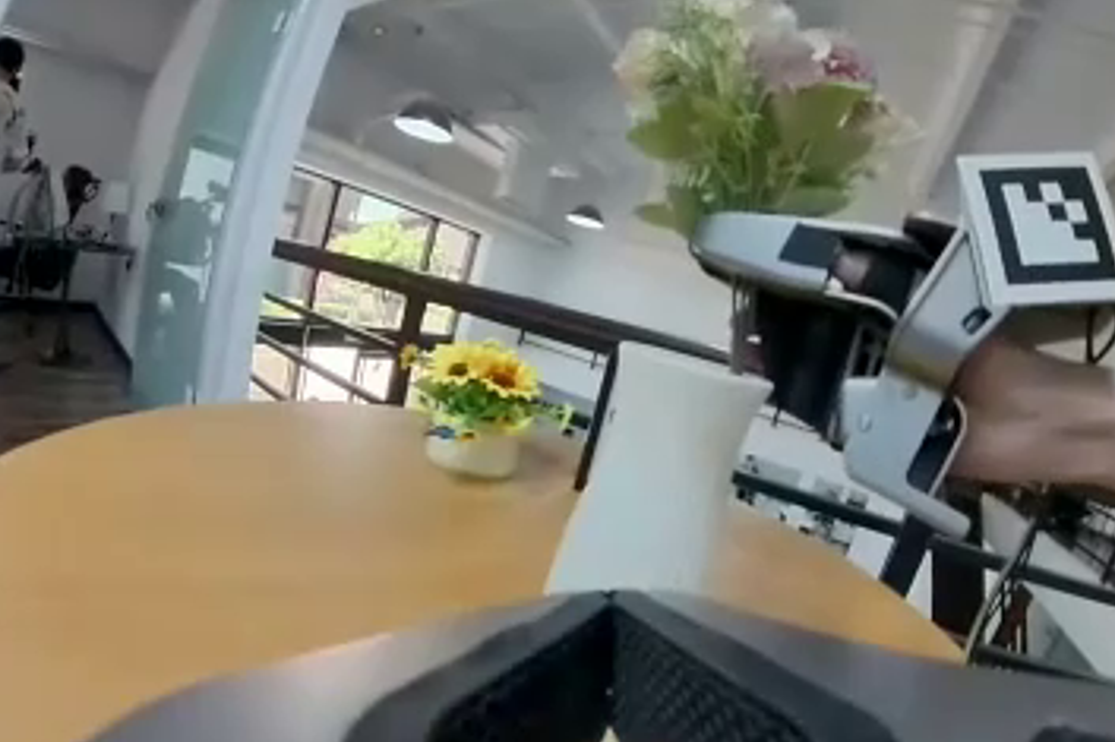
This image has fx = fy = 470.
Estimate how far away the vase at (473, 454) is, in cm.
58.8
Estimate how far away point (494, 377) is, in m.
0.581
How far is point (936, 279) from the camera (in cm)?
16.4
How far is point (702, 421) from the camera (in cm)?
20.1
